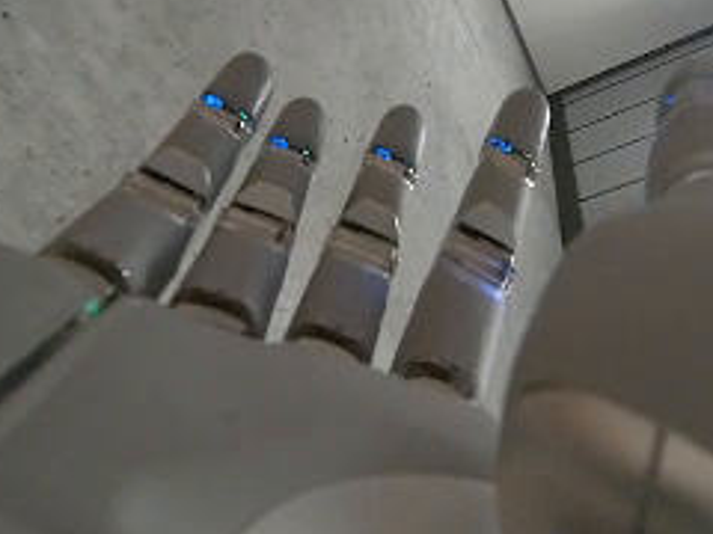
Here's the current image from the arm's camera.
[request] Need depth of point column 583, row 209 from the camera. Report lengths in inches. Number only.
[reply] 84
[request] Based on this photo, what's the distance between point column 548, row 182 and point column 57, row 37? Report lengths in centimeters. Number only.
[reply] 195
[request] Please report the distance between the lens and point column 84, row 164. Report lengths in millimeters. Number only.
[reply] 485
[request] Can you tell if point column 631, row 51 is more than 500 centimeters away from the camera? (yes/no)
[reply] No.
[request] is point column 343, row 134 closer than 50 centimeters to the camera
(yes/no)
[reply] No.
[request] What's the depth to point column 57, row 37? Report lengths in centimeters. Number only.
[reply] 50
